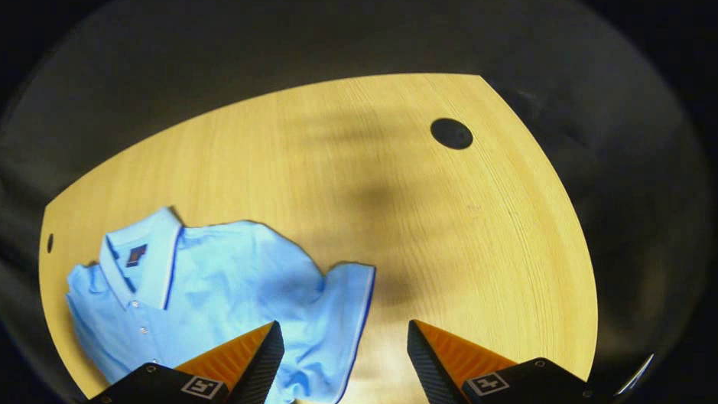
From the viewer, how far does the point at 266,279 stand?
0.631ft

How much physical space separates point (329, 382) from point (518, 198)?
0.273m

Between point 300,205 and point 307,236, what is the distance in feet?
0.114

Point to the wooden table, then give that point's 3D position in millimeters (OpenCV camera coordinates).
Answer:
(384, 193), at (24, -9, 229)

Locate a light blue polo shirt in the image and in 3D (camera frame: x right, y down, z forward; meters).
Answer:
[216, 285], at (-0.133, 0.087, 0.188)

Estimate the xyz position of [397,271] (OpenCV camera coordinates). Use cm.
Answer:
(3.3, 6.5, 19.6)

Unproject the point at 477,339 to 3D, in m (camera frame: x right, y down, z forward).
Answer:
(0.108, 0.132, 0.165)

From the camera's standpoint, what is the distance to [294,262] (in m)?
0.200

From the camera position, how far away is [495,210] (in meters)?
0.221

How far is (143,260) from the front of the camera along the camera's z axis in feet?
0.627

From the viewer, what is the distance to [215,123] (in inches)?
11.43

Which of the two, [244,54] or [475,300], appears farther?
[244,54]

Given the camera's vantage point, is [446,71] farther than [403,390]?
Yes

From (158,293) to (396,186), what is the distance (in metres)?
0.278

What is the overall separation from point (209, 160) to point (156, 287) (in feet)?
0.595

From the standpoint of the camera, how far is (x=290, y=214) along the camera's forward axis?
0.221 metres

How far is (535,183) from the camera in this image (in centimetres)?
23.7

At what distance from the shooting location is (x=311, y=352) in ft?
0.532

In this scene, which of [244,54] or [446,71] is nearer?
[244,54]
